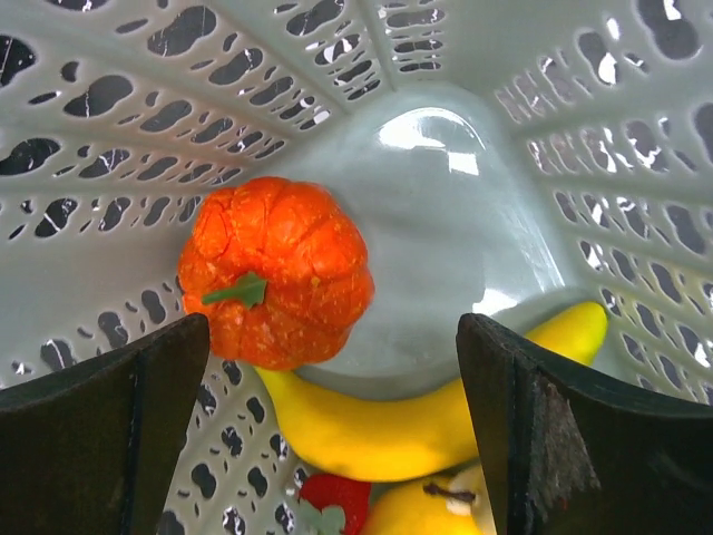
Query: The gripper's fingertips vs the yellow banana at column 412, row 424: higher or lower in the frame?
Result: higher
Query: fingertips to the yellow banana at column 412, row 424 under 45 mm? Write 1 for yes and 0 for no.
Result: 0
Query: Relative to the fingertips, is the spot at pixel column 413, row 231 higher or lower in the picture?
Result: higher
